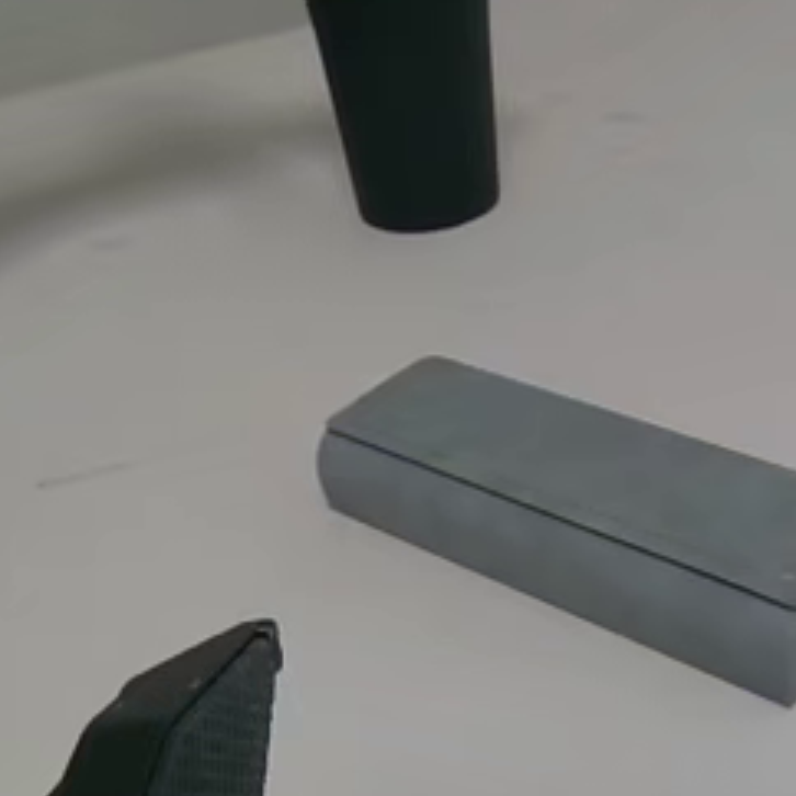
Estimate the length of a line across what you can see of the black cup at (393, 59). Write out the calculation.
True span ~ 6.5 cm
Edges: (323, 61), (488, 57)
Span in pixels = sqrt((488 - 323)**2 + (61 - 57)**2) = 165 px
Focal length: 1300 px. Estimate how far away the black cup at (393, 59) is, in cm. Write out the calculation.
Distance from the camera = focal length * true span / span in pixels = 1300 * 6.5 / 165 = 51.2 cm
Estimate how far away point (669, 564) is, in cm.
31.2
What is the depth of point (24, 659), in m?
0.341
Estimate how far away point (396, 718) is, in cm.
31.0
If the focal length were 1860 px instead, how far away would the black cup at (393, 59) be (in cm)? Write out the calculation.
Distance from the camera = focal length * true span / span in pixels = 1860 * 6.5 / 165 = 73.3 cm
